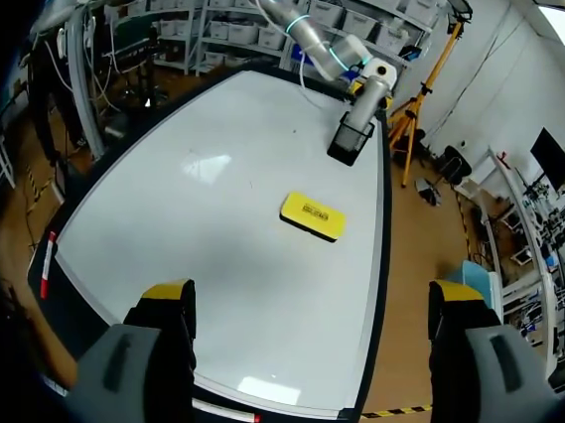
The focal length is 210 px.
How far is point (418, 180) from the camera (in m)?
2.04
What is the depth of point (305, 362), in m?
0.22
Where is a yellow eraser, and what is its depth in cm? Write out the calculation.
Position in the image: (303, 212)
Endpoints: (284, 203), (343, 230)
Span in the image = sqrt((343 - 284)^2 + (230 - 203)^2) = 65 px
True span ≈ 11.0 cm
Distance from the camera = focal length * true span / span in the image = 210 * 11.0 / 65 = 35.5 cm
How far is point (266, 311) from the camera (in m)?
0.25
